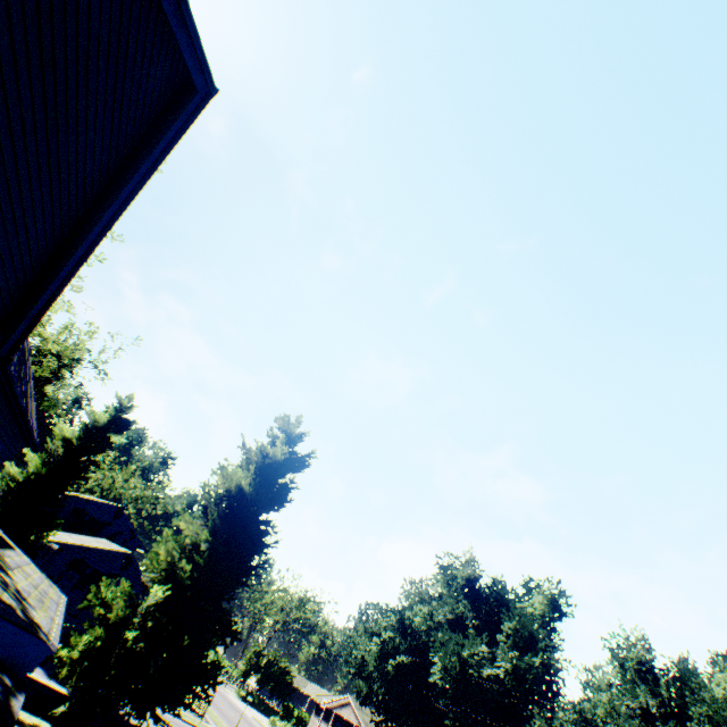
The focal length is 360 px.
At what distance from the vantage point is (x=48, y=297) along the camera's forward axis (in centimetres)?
742

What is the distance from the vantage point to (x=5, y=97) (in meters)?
4.40

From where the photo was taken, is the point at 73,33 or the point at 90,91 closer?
the point at 73,33

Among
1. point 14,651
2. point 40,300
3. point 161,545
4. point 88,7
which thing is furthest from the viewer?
point 161,545

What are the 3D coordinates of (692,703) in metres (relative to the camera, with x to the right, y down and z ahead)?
(37.86, 39.16, 41.84)

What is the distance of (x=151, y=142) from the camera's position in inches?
269

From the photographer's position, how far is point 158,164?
693 cm

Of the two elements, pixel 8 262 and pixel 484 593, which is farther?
pixel 484 593

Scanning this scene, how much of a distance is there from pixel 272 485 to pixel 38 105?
19.4m

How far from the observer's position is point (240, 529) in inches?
712

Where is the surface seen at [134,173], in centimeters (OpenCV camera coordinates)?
(-426, -354, 677)

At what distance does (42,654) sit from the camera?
6.20 meters

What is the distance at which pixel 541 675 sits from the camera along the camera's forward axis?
31312 millimetres

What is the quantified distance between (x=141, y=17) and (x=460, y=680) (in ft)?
136

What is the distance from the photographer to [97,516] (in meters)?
40.2

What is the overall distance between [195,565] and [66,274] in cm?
1519

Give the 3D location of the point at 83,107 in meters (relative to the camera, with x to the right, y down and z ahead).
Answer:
(-4.13, -3.78, 5.36)

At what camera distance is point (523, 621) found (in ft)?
115

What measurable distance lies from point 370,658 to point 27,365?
39947 mm

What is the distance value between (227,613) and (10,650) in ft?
48.8

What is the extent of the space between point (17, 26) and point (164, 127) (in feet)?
8.86

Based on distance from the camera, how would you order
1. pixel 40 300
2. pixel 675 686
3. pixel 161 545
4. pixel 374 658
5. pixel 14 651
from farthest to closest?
1. pixel 675 686
2. pixel 374 658
3. pixel 161 545
4. pixel 40 300
5. pixel 14 651

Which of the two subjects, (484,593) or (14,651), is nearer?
(14,651)
